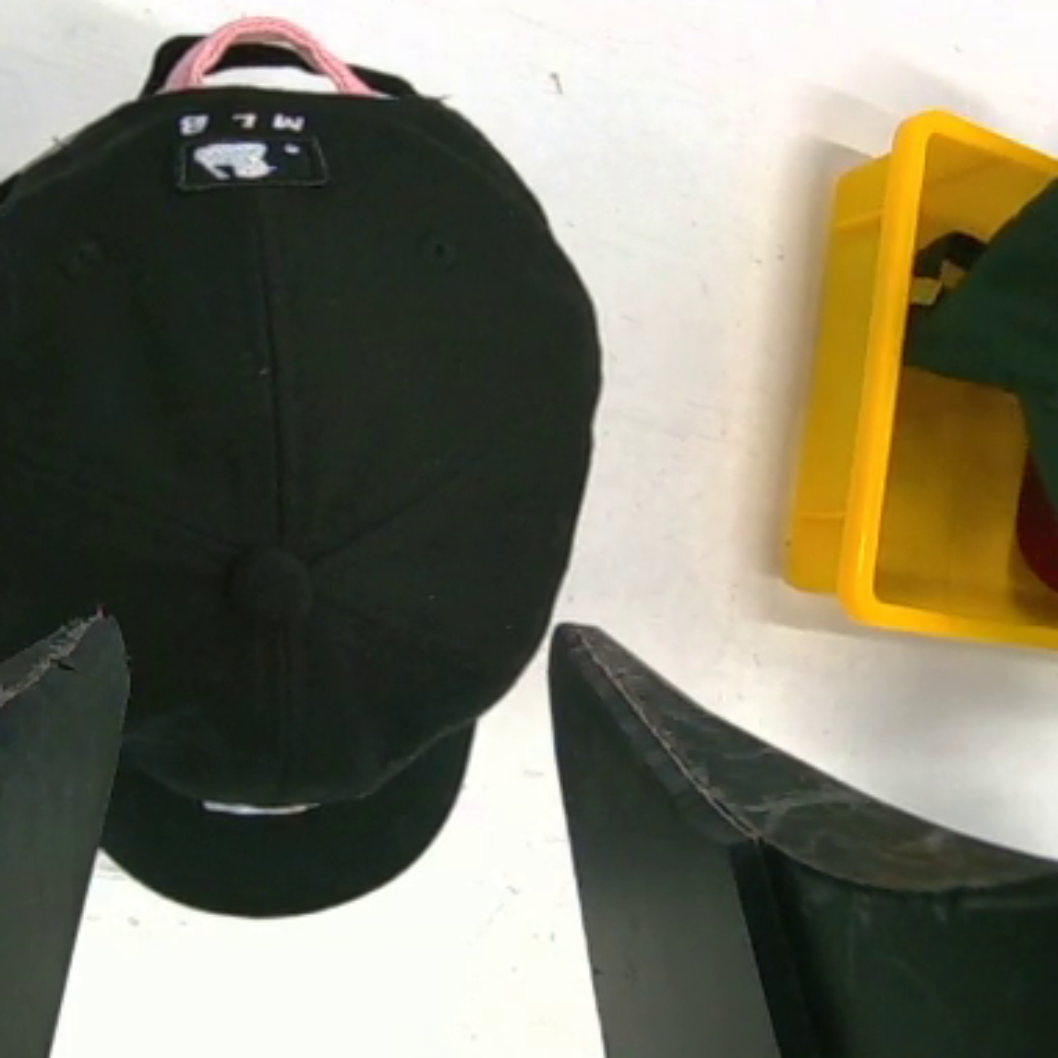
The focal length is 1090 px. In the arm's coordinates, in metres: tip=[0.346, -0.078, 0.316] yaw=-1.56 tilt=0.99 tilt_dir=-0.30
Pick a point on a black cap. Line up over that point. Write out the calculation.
Black cap: pixel (242, 383)
Going straight down, the gripper lands at: (200, 623)
Error right in the picture ≈ 0.005 m
Error up in the picture ≈ 0.046 m
Picture right, in the arm's axes = (cos(yaw), sin(yaw)) = (cos(-1.56), sin(-1.56)) = (0.011, -1.000)
Picture up, in the arm's axes = (-sin(yaw), cos(yaw)) = (1.000, 0.011)
Move = error right × picture right + error up × picture up = 0.005 × (0.011, -1.000) + 0.046 × (1.000, 0.011) = (0.046, -0.004) m
Target = tip + move = (0.346, -0.078) + (0.046, -0.004) = (0.392, -0.082) m
Length of the move = √(0.046² + (-0.004)²) = 0.046 m
Lined up already (within 0.02 m)? 0.046 ≥ 0.02, so no
